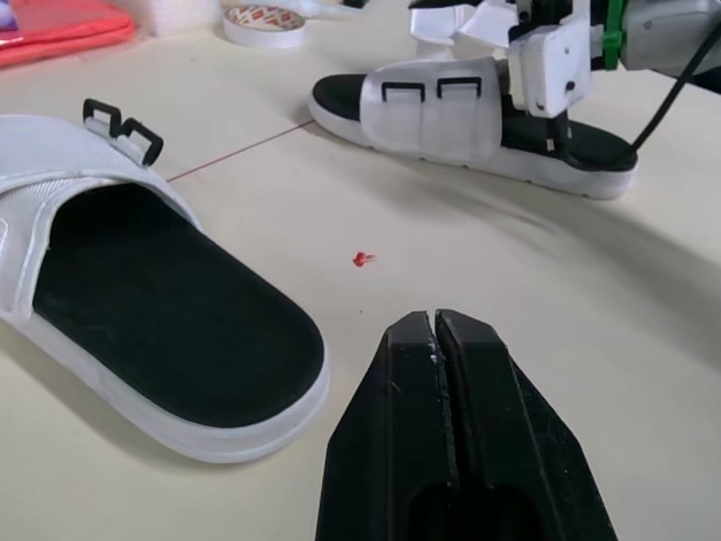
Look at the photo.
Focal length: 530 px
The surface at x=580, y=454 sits 6cm from the camera.
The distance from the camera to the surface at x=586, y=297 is 31cm.
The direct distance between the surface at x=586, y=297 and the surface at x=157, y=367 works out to 23cm.
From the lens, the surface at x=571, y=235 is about 35cm away.
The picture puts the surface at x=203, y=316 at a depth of 23cm.
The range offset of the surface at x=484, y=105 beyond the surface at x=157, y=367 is 17cm.
